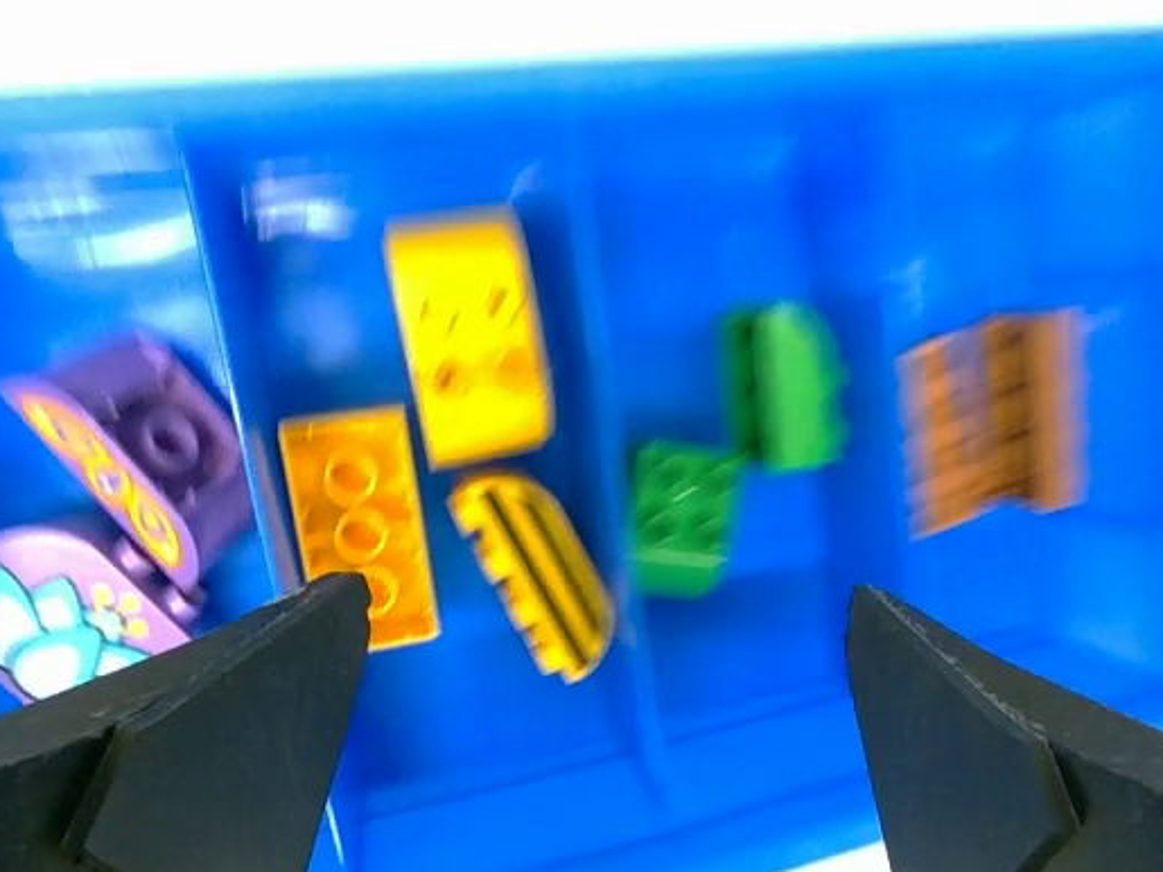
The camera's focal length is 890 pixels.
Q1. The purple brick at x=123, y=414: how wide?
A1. 38 mm.

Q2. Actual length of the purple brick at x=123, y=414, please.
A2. 58 mm.

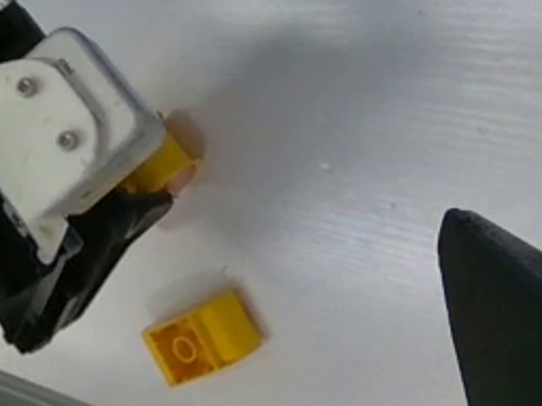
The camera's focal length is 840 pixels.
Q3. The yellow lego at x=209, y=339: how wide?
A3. 30 mm.

